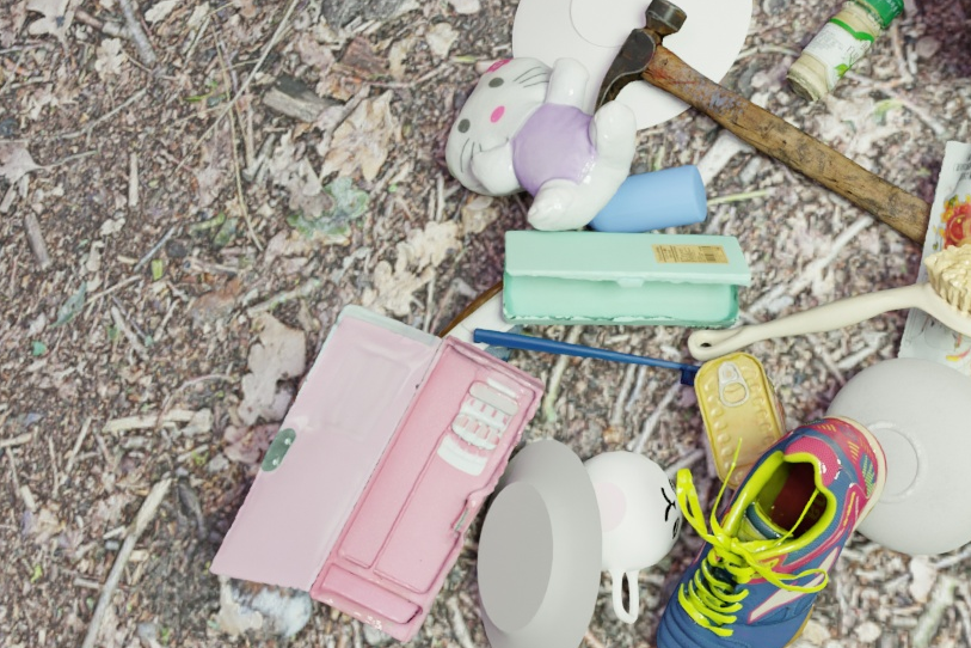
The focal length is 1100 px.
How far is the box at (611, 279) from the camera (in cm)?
84.0
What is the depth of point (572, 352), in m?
0.848
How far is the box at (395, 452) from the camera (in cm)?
84.1
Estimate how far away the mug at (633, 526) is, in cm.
81.0
